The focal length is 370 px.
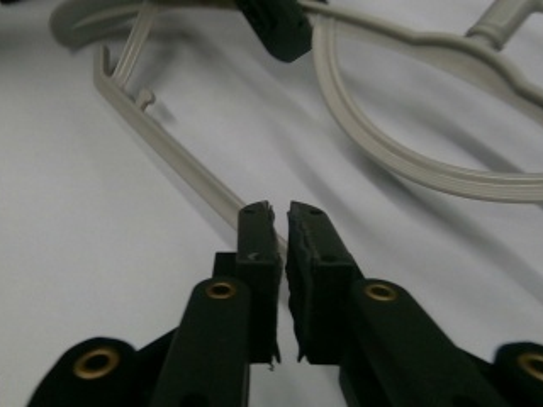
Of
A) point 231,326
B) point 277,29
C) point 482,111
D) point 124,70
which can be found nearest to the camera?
point 231,326

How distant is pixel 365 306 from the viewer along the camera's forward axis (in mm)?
65

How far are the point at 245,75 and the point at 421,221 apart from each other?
127mm

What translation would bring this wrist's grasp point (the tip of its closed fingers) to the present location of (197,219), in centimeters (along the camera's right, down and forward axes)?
(-3.3, 0.1, 5.1)

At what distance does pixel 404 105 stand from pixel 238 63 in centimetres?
9.9

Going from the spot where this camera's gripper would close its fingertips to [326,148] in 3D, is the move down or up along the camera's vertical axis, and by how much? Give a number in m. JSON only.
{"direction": "up", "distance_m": 0.034}

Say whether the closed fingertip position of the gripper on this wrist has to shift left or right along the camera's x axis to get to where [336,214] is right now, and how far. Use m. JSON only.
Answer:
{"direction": "right", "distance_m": 0.028}

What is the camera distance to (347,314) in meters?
0.070

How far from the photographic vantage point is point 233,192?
0.562ft

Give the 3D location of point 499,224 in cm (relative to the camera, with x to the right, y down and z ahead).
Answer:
(9.3, 0.9, 15.8)

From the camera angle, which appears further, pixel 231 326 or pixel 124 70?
pixel 124 70

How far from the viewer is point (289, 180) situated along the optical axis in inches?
6.84

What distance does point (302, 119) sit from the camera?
0.638 ft

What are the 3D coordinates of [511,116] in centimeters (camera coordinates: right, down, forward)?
(11.8, -4.3, 19.1)

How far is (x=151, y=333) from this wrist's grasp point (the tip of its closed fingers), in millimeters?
65

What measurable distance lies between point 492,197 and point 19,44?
0.296 meters

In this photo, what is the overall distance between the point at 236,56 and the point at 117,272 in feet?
0.484

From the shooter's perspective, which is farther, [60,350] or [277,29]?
[277,29]

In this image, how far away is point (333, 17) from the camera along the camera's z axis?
6.22 inches

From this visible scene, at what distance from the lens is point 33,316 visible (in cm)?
14.1

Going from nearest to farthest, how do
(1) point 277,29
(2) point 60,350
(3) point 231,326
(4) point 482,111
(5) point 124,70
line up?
1. (3) point 231,326
2. (2) point 60,350
3. (1) point 277,29
4. (4) point 482,111
5. (5) point 124,70

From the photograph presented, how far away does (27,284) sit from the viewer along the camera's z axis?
0.149m

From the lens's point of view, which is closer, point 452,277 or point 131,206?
point 452,277

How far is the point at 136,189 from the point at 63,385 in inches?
5.35

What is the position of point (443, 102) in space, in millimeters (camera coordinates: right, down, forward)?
(89, -52, 198)

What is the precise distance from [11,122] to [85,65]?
2.31 inches

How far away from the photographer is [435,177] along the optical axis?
0.386 ft
